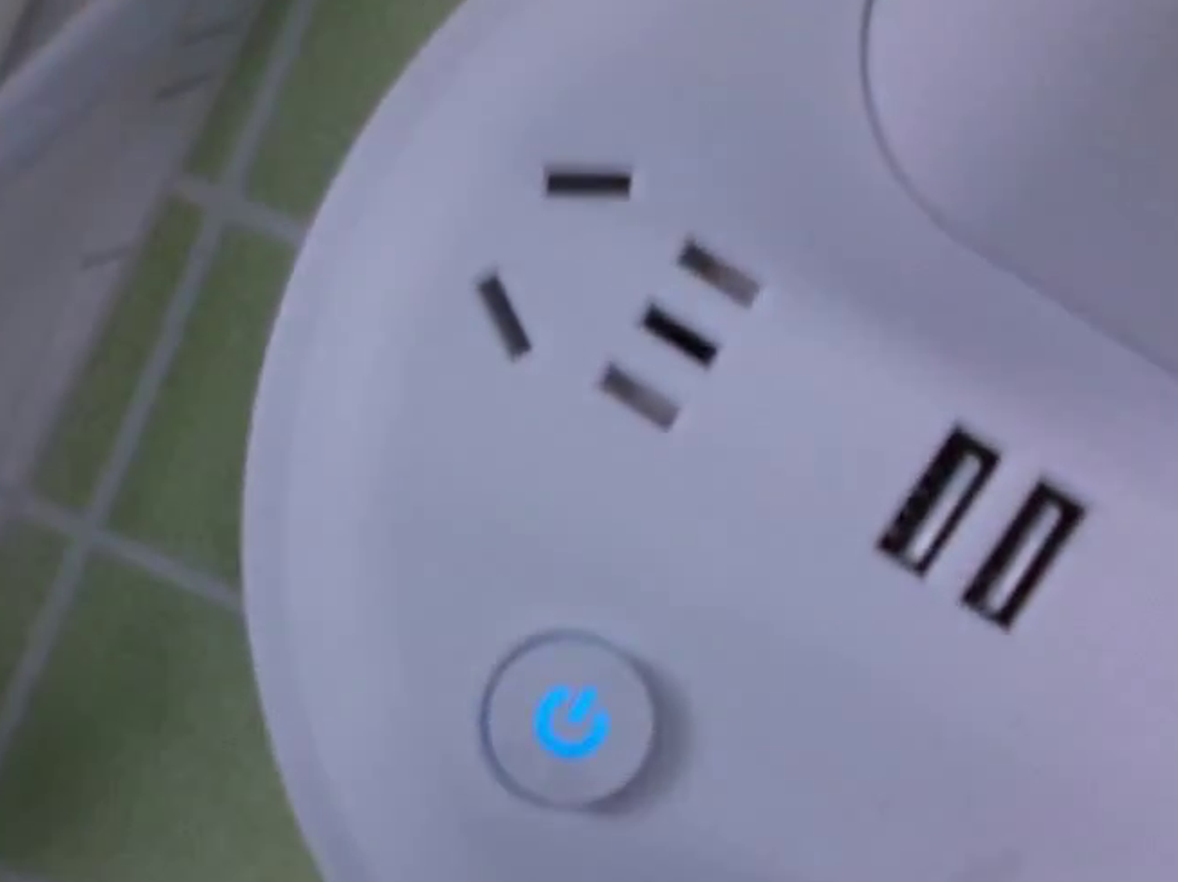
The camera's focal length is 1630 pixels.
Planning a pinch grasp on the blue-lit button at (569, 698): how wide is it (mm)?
15mm
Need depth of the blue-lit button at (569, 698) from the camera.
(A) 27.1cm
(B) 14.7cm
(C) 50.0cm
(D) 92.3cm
(B) 14.7cm
